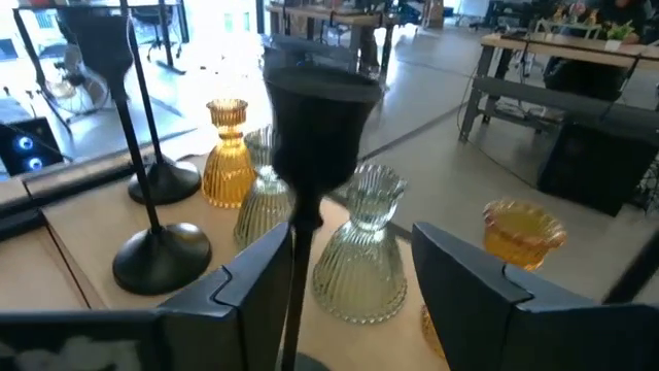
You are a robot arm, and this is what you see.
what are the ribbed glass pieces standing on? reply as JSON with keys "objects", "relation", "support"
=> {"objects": "ribbed glass pieces", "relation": "on", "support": "light wooden tabletop"}
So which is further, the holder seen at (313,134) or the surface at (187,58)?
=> The surface at (187,58), it's more distant.
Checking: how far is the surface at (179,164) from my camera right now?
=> The depth is 36 cm.
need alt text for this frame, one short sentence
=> A robot gripper reaches toward black stemmed holders and ribbed glass pieces on a wooden tabletop.
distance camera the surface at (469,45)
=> The depth is 472 cm.
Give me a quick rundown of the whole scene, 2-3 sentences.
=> The gripper's dark fingers are in the foreground over a light wooden surface holding tall black stemmed pieces and ribbed amber and clear greenish glassware. Behind it is a bright open workspace with a pale floor, workbenches and a bench. Someone in dark clothing is partly visible at the upper right.
